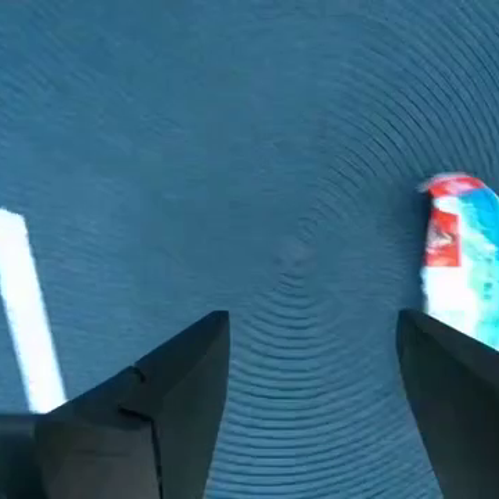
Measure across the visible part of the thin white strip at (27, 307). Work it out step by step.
Real span ≈ 1.7 cm
Opposite edges: (6, 313), (45, 303)
Span in the image = sqrt((45 - 6)^2 + (313 - 303)^2) = 40 px
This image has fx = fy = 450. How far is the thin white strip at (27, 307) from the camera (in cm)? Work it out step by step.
Distance from the camera = focal length * real span / span in the image = 450 * 1.7 / 40 = 19.1 cm
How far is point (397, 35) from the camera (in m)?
0.208
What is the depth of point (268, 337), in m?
0.217
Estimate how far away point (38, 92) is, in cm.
18.4
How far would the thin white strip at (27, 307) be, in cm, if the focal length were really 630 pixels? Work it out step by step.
Distance from the camera = focal length * real span / span in the image = 630 * 1.7 / 40 = 26.8 cm
